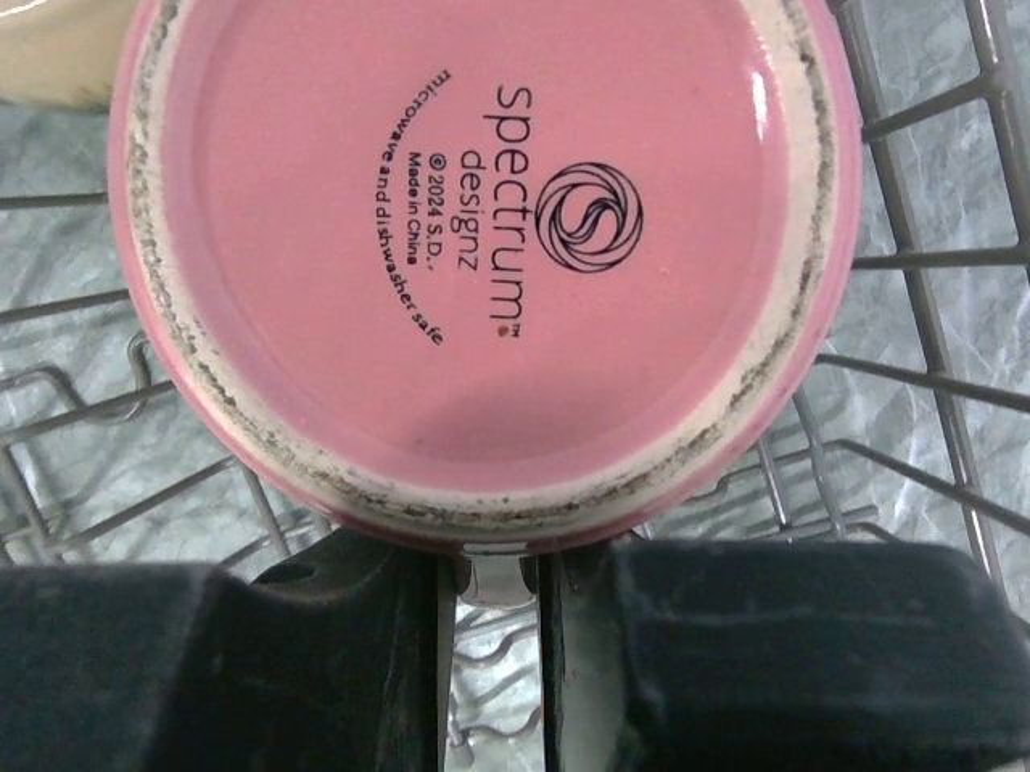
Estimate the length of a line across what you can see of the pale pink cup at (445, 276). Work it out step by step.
True span ≈ 8.3 cm
Opposite edges: (127, 276), (845, 276)
Span in the image = 845 − 127 = 718 px
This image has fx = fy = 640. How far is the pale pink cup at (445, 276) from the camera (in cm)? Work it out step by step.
Distance = focal length × true span ÷ span in the image = 640 × 8.3 ÷ 718 = 7.4 cm
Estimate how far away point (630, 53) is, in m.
0.073
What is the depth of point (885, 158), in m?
0.197
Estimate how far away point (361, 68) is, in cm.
7.2
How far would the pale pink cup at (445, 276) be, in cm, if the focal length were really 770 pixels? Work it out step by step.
Distance = focal length × true span ÷ span in the image = 770 × 8.3 ÷ 718 = 8.9 cm
